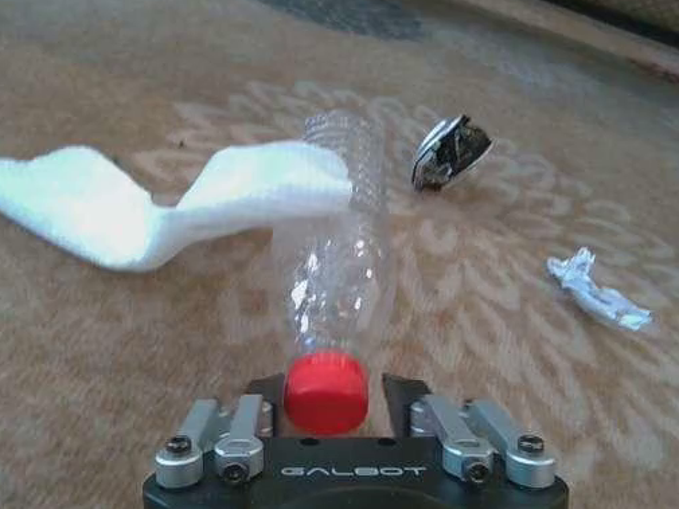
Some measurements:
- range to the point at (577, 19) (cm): 162.2
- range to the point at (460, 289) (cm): 33.7
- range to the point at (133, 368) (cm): 21.7
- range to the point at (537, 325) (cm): 33.2
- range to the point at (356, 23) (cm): 81.7
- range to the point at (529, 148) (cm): 58.9
